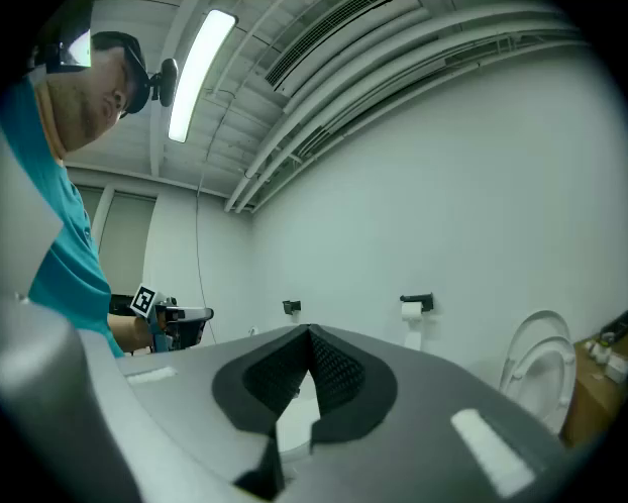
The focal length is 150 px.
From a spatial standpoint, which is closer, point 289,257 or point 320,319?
point 320,319

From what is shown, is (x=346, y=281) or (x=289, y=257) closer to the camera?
(x=346, y=281)

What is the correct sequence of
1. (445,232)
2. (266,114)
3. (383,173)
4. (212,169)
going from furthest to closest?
(212,169) → (266,114) → (383,173) → (445,232)

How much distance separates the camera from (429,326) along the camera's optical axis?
67.8cm

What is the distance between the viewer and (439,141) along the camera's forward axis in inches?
26.92

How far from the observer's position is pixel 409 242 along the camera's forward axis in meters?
0.829

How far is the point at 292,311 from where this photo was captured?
1.403 meters

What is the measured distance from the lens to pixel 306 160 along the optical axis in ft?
4.911

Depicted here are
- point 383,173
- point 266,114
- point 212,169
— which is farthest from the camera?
point 212,169

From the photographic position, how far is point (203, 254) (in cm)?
190.9

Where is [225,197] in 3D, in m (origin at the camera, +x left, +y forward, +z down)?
(1.429, 2.194, -0.874)

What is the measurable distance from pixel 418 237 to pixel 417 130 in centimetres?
78.6

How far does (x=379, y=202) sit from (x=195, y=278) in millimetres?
2316

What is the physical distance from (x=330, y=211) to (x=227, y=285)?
1.770 m

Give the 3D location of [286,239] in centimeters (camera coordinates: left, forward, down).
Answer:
(32.1, 174.1, -13.4)

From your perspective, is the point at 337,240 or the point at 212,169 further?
the point at 212,169

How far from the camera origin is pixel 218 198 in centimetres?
225.4

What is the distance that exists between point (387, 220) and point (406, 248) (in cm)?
22.8

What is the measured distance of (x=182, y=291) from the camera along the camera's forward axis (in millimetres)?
1602

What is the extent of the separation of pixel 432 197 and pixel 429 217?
4.97 inches

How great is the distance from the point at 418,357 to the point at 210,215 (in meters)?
2.722

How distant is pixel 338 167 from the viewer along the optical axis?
1.286m

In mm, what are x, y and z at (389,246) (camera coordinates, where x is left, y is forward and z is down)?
(-482, 918, -29)
